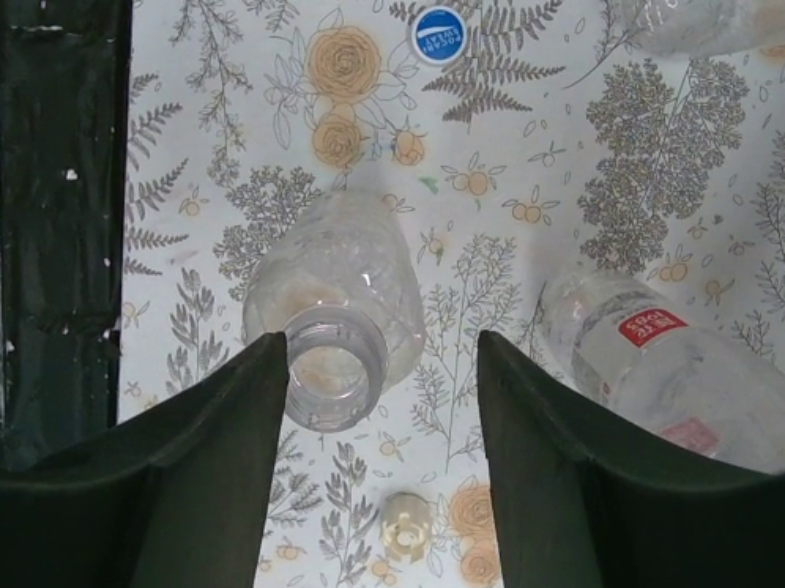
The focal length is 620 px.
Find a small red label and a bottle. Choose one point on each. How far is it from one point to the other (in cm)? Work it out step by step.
Small red label: at (650, 322), depth ≈ 27.3 cm
Bottle: at (334, 282), depth ≈ 18.4 cm
Difference across the image ≈ 13.3 cm
Depth difference = 27.3 - 18.4 = 8.9 cm
Distance = √(difference across the image² + depth difference²) = √(13.3² + 8.9²) = 16.0 cm
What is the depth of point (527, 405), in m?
0.10
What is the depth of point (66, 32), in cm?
32.9
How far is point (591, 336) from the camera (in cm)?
29.8
